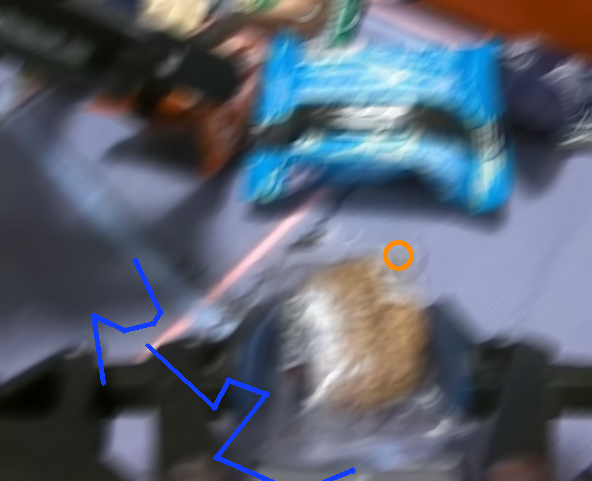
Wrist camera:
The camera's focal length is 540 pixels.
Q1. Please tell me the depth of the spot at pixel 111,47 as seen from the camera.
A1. It's about 13.2 cm away.

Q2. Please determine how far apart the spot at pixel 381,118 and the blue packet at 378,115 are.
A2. Best guess: 0.2 cm.

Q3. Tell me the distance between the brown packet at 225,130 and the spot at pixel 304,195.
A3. They're about 3.9 cm apart.

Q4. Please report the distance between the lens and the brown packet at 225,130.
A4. The brown packet at 225,130 sits about 20.0 cm away.

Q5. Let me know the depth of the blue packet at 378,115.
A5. Roughly 18.3 cm.

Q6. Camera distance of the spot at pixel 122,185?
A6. Roughly 21.6 cm.

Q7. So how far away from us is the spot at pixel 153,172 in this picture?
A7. Close to 21.8 cm.

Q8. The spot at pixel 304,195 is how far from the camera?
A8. That's 20.4 cm.

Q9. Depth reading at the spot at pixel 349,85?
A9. Roughly 18.9 cm from the viewpoint.

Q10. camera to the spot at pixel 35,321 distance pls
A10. I'd say 18.5 cm.

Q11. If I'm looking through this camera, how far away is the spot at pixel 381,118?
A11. That's 18.2 cm.

